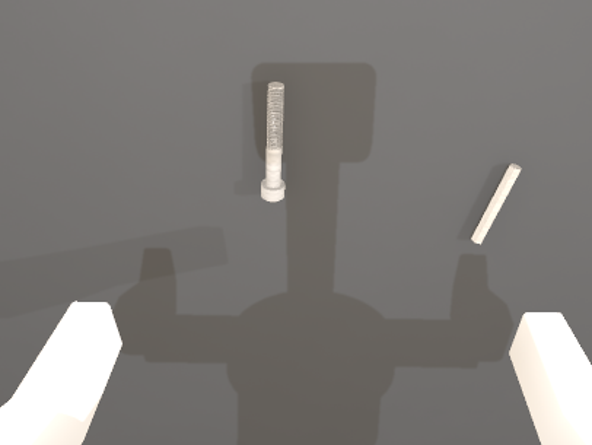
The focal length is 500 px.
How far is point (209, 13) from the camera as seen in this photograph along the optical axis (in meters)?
0.135

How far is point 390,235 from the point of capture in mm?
180

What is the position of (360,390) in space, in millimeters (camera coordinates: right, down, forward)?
(30, 76, 236)

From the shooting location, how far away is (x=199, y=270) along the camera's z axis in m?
0.194

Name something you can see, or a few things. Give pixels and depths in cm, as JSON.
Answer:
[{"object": "bolt", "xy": [274, 145], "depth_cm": 15.3}]

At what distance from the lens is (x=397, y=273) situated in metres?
0.191

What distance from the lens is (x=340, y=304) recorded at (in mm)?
202

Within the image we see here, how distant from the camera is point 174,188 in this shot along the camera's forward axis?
0.171 meters

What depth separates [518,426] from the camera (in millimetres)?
250

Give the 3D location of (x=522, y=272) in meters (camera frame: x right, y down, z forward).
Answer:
(0.086, 0.019, 0.189)

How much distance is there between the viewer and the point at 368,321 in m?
0.208
